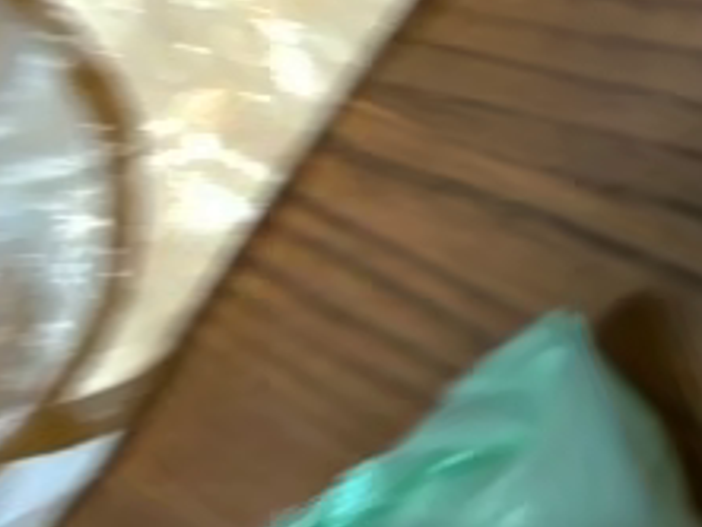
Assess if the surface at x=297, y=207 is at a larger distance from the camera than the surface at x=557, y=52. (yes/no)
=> yes
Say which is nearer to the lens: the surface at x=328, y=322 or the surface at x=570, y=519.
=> surface at x=570, y=519
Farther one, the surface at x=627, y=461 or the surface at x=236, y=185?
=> surface at x=236, y=185
